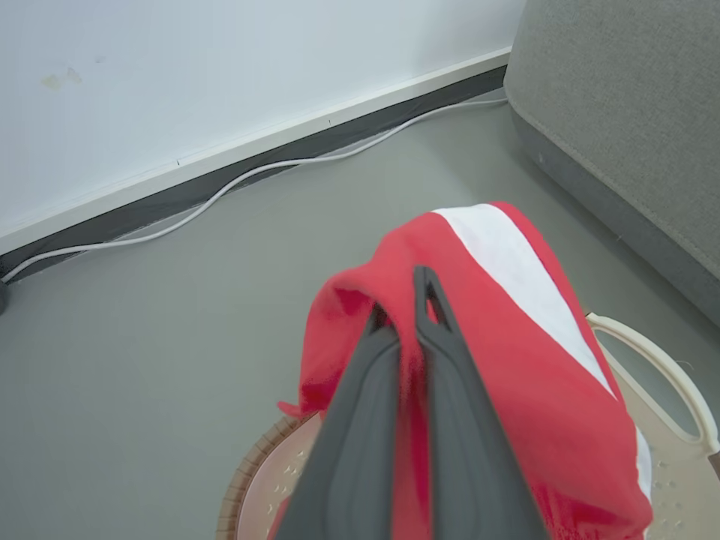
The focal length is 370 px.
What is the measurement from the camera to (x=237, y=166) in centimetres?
47.3

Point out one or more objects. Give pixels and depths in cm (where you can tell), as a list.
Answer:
- grey seat [706,149]: 25.2 cm
- white cable [220,194]

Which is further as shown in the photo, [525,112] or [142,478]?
[525,112]

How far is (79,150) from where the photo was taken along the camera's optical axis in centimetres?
38.0

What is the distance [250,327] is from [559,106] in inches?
15.79

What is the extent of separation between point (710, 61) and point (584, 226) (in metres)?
0.231

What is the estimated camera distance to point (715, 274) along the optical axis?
0.937 ft

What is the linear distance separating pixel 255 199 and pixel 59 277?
234mm

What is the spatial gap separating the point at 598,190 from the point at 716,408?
0.814 feet

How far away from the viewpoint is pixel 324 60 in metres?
0.429

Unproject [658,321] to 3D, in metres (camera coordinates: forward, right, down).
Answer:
(0.364, 0.326, 0.057)

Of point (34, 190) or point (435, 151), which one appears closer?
point (34, 190)

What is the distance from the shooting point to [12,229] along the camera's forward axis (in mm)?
402

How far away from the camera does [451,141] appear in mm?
524

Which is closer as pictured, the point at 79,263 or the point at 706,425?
the point at 706,425

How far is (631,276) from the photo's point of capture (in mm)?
394

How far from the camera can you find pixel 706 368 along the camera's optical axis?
13.16 inches

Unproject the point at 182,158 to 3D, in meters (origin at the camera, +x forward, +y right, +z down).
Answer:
(0.441, -0.206, -0.130)
